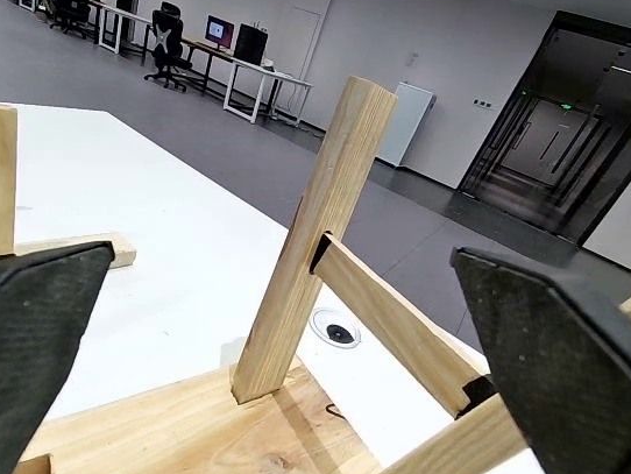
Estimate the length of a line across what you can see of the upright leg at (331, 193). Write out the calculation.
Actual span ≈ 21.2 cm
Edges: (253, 399), (374, 82)
Span in pixels = √((374 - 253)² + (399 - 82)²) = 339 px
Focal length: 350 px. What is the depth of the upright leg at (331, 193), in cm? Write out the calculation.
Depth = focal length · actual span / span in pixels = 350 · 21.2 / 339 = 21.9 cm
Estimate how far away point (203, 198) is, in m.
0.56
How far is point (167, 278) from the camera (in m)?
0.35
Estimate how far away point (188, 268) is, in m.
0.38
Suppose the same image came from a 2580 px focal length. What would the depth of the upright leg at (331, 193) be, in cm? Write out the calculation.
Depth = focal length · actual span / span in pixels = 2580 · 21.2 / 339 = 161.3 cm
